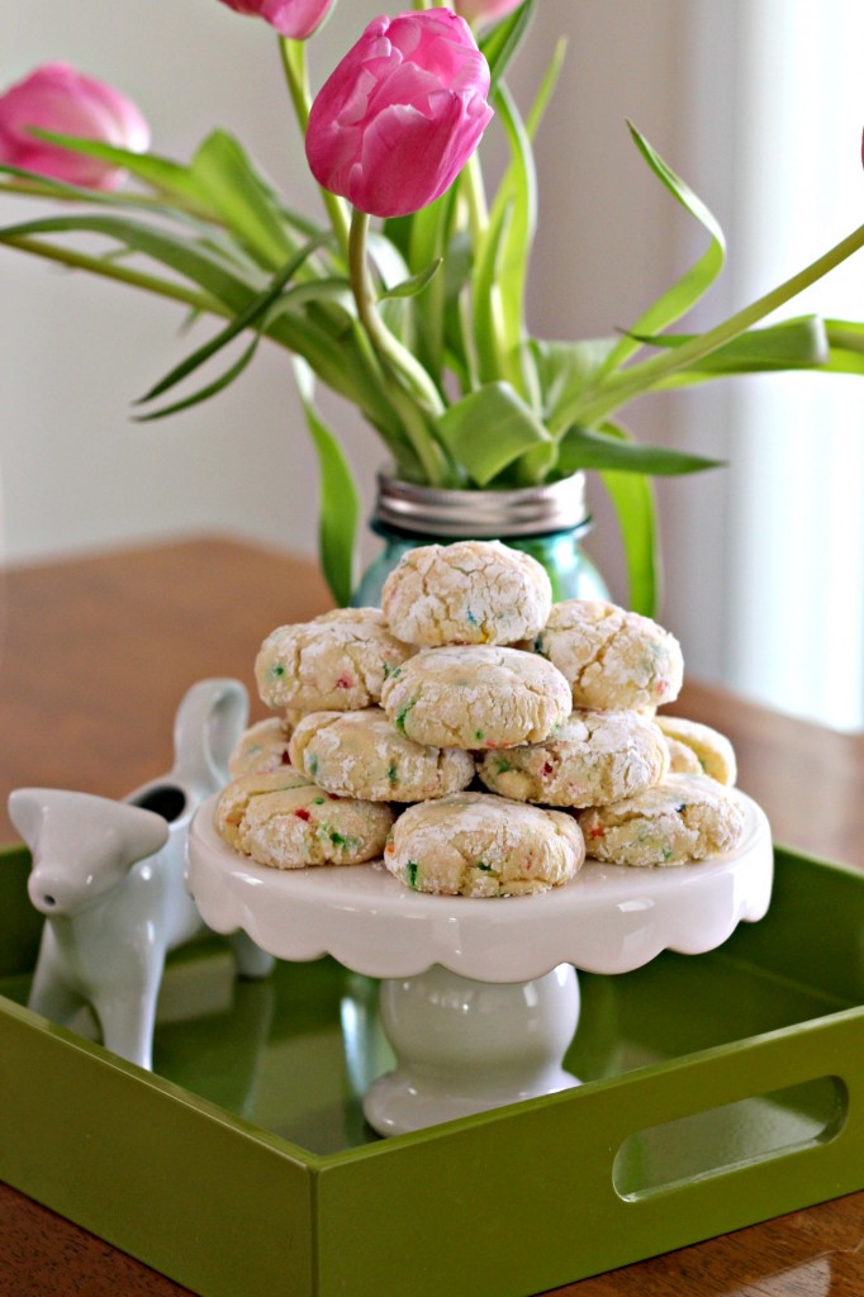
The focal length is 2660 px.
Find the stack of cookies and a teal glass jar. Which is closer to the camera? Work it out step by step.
Stack of cookies: pixel (476, 736), depth ≈ 71.2 cm
Teal glass jar: pixel (487, 521), depth ≈ 88.9 cm
Comparison: 71.2 < 88.9
Closer: stack of cookies
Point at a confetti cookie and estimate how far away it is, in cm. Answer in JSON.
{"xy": [483, 847], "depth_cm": 70.4}
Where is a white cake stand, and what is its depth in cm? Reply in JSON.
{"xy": [479, 955], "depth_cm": 70.5}
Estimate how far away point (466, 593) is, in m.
0.737
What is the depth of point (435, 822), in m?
0.709
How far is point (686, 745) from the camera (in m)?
0.778
